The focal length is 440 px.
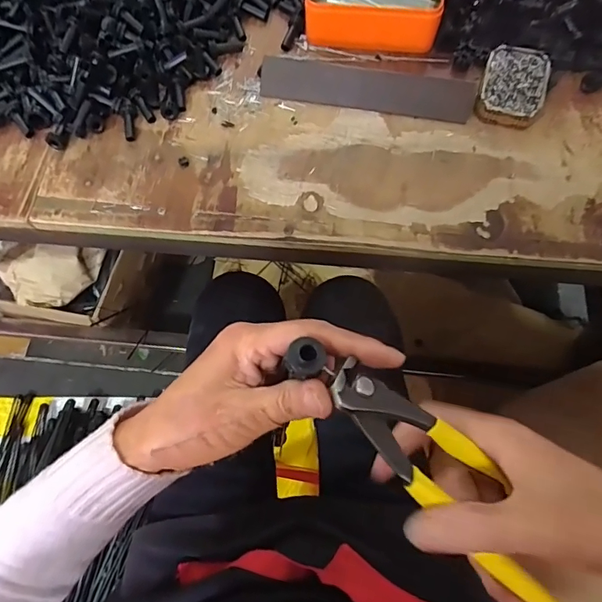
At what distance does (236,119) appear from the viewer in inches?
18.51

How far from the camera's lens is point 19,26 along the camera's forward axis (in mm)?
471

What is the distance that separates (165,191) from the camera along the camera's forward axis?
1.458ft

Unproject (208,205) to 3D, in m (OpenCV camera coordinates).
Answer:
(-0.091, -0.094, 0.437)

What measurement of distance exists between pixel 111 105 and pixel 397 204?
0.312m

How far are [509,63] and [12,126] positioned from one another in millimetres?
521

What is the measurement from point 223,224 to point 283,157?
0.311 feet

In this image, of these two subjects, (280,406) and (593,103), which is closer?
(280,406)

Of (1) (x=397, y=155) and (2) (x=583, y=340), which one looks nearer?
(1) (x=397, y=155)

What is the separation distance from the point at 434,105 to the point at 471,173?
83 mm

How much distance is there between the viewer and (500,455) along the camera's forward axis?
0.737 feet

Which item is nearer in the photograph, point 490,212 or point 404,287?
point 490,212

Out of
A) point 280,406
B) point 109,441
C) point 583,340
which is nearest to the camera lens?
point 280,406

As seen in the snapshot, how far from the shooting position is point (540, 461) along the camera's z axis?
0.706 feet

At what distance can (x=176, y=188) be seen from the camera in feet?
1.458

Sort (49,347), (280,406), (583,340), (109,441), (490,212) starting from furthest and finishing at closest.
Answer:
(49,347) → (583,340) → (490,212) → (109,441) → (280,406)

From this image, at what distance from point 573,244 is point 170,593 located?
48.5 centimetres

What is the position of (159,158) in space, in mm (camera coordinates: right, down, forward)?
(-145, -147, 457)

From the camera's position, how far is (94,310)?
933 millimetres

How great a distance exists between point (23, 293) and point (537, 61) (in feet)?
3.180

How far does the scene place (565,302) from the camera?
1.082m

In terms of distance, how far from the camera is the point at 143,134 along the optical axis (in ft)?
1.524

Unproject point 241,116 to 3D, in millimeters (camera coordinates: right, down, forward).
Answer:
(-63, -196, 471)
